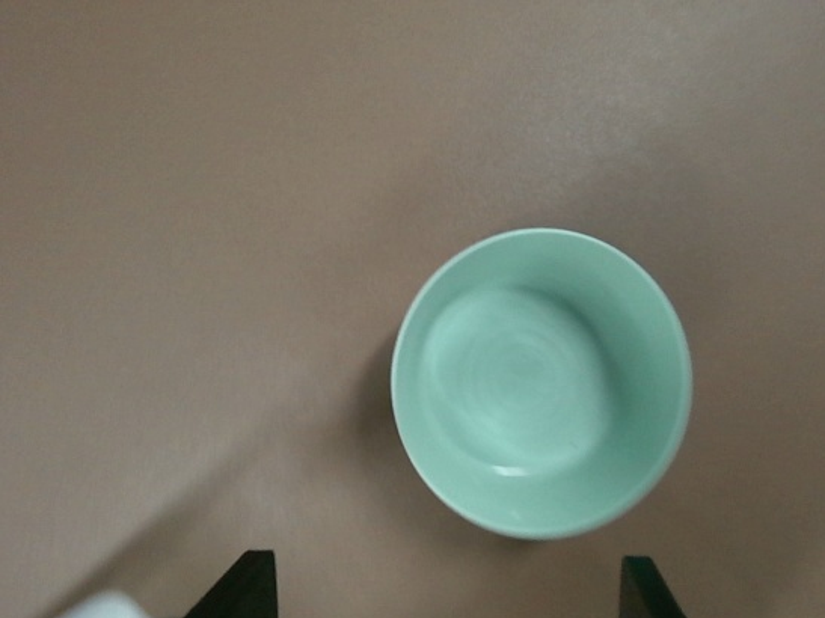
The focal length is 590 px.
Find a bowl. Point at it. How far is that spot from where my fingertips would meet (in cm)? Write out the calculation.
Where the fingertips would meet: at (450, 589), depth ~ 16.4 cm
Bowl: at (540, 361), depth ~ 27.1 cm
Ahead = object depth - fingertip depth = 27.1 - 16.4 = 10.7 cm
Right of the fingertips ~ 3.5 cm
Down from the fingertips ~ -6.6 cm
Total distance = sqrt(ahead**2 + right**2 + down**2) = sqrt(10.7**2 + 3.5**2 + (-6.6)**2) = 13.0 cm
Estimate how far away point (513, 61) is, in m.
0.270
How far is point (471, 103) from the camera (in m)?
0.266
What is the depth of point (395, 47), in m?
0.261
